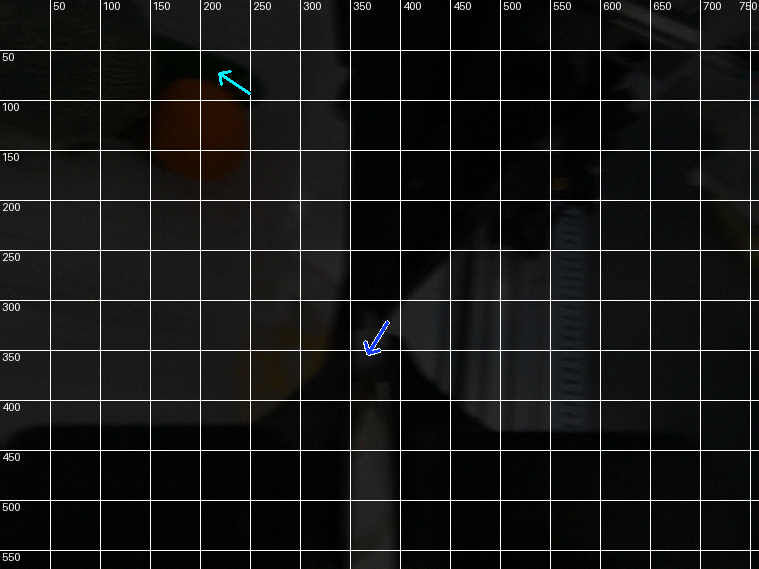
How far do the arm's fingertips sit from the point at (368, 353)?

1.6 centimetres

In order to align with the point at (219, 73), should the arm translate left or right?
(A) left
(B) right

(A) left

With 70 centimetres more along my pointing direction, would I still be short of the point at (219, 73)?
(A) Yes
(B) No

(B) No

